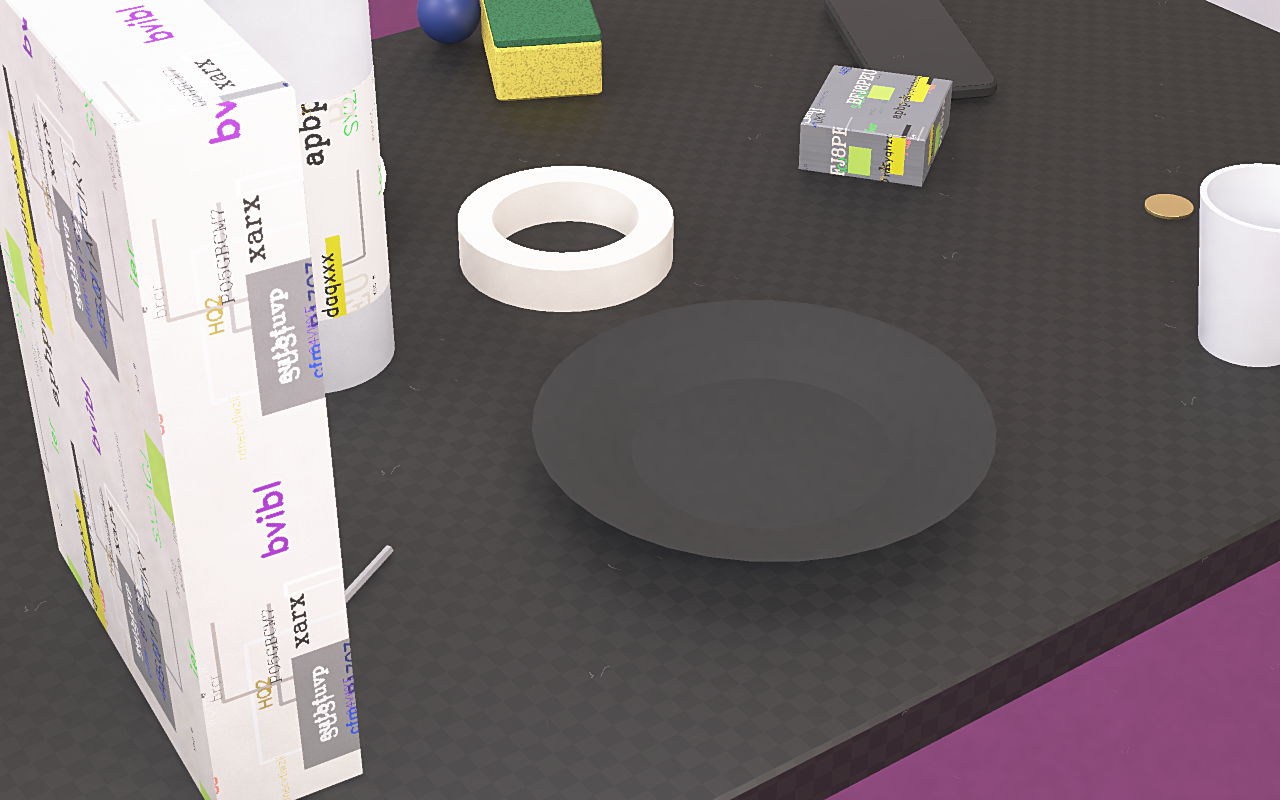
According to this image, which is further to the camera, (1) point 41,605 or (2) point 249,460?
(1) point 41,605

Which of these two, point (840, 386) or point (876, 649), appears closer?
point (876, 649)

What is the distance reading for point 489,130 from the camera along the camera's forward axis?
124.3cm

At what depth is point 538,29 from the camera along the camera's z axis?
126.2 centimetres

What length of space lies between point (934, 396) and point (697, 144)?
30.0cm

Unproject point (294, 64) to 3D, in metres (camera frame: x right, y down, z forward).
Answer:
(-0.148, -0.144, 0.921)

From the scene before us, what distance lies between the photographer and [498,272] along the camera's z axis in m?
1.075

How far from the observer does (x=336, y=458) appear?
971 mm

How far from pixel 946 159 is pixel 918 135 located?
0.046m

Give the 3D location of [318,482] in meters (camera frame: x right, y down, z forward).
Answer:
(-0.108, 0.028, 0.723)

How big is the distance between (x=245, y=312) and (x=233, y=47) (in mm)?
82

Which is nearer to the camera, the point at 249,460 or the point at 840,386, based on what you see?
the point at 249,460

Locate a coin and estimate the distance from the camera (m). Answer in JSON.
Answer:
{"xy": [1168, 206], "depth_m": 1.162}

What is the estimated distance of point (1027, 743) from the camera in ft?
5.898

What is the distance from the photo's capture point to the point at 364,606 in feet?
2.898

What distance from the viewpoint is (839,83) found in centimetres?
122.7

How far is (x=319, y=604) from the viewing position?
0.749 meters

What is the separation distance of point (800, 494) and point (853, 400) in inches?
3.11
